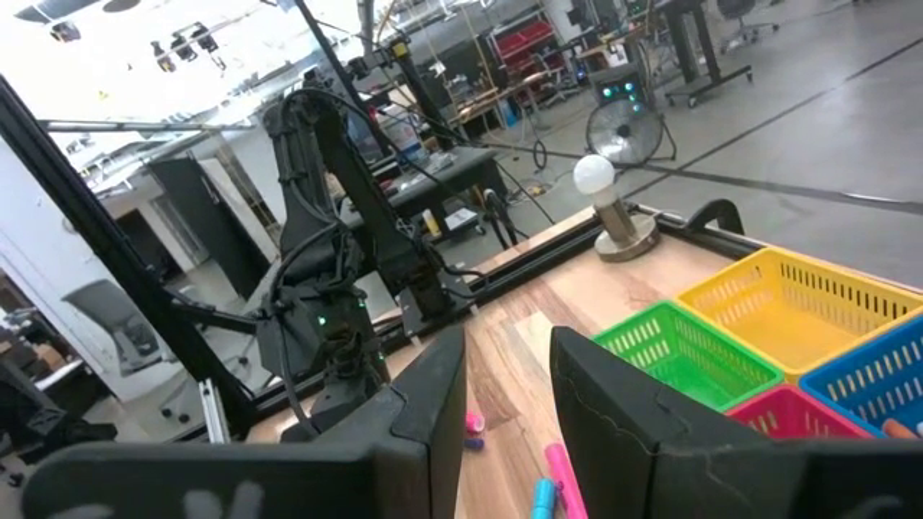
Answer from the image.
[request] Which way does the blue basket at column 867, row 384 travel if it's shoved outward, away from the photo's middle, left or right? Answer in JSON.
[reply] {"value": "right"}
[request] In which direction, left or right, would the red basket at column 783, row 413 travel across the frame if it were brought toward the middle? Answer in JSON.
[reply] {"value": "left"}
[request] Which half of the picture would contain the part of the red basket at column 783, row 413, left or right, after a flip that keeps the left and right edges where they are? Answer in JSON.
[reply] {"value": "right"}
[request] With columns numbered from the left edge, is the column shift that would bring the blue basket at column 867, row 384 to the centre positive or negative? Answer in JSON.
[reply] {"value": "negative"}
